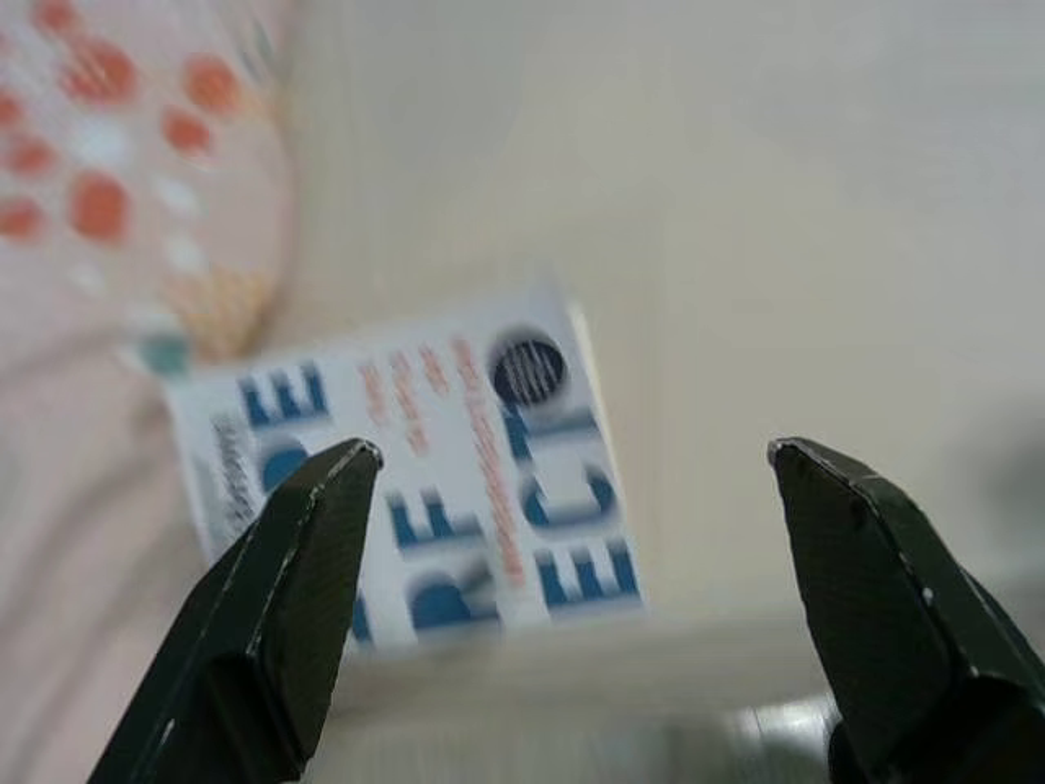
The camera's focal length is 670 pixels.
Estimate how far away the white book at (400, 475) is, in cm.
30.3
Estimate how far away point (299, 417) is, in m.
0.309
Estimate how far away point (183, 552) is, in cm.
29.2
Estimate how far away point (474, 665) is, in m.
0.303
